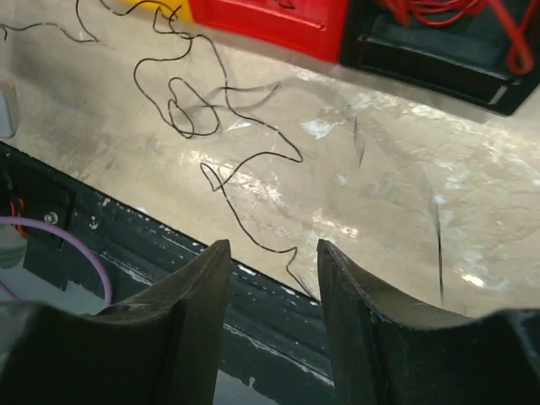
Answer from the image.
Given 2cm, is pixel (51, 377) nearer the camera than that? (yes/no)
no
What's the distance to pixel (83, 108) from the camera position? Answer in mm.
It's about 341mm away.
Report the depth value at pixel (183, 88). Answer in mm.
It's about 306mm away.
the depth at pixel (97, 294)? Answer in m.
That's 0.363m.
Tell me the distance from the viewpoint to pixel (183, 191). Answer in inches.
12.7in or so.
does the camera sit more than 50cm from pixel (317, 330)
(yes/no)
no
